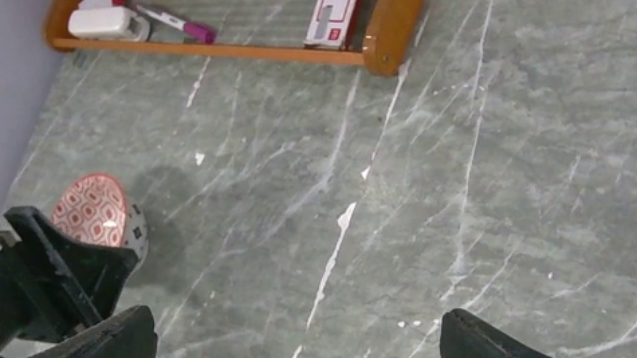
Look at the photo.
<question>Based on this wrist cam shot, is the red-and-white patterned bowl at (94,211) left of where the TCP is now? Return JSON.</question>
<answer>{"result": true}</answer>
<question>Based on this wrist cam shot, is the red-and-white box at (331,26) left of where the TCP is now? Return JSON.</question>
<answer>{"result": false}</answer>
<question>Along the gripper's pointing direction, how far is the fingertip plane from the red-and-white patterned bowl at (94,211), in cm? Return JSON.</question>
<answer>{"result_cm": 26.1}</answer>
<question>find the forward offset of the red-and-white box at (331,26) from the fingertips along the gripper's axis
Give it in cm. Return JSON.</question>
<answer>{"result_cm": 32.2}</answer>
